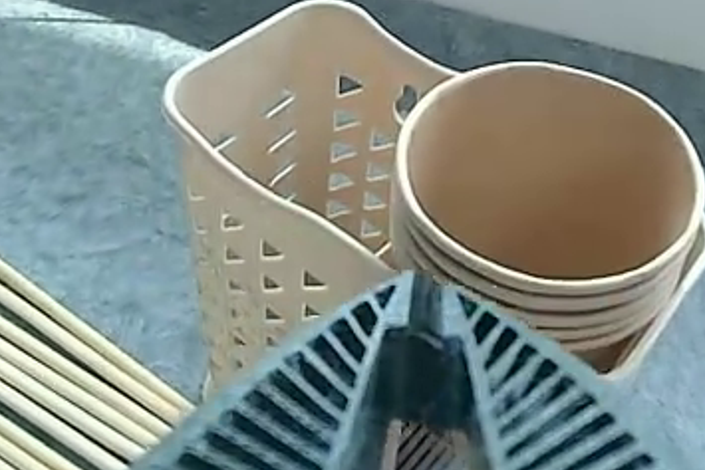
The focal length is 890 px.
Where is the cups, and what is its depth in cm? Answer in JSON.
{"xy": [549, 183], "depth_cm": 25.4}
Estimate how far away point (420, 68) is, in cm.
27.7
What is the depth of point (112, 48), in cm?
48.5
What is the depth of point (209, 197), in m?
0.249
